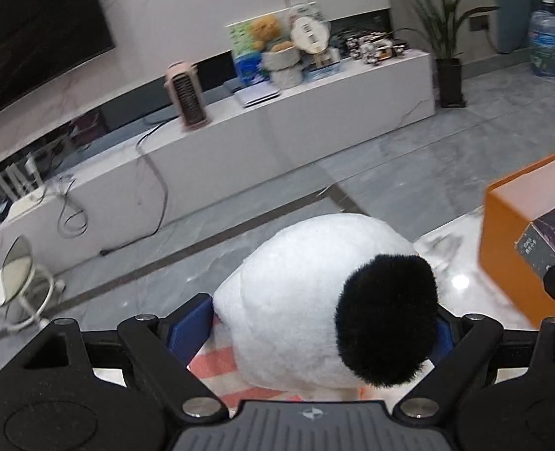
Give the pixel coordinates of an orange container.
column 509, row 226
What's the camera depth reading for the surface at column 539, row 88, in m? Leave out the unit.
1.53
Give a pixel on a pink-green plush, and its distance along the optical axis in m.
Not in this picture.
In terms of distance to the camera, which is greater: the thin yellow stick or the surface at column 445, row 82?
Not visible.
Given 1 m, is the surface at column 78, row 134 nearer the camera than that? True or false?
False.
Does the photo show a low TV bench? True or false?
True.
